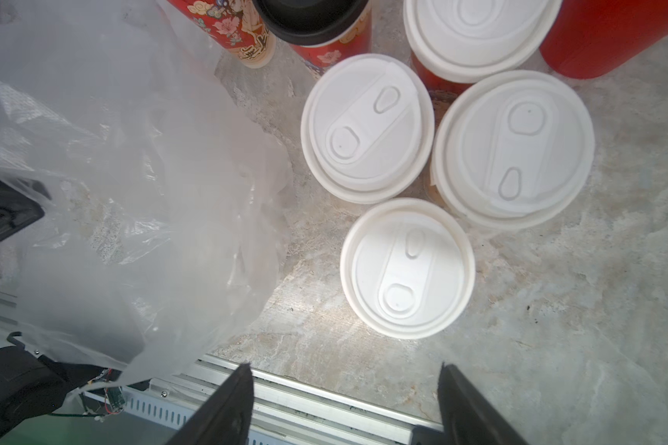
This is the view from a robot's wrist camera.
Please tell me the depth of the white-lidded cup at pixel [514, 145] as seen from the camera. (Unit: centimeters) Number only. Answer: 14.9
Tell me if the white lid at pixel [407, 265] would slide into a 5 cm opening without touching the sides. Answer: No.
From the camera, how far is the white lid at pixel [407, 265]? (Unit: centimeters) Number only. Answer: 16.4
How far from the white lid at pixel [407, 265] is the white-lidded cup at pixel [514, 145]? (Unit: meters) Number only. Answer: 0.090
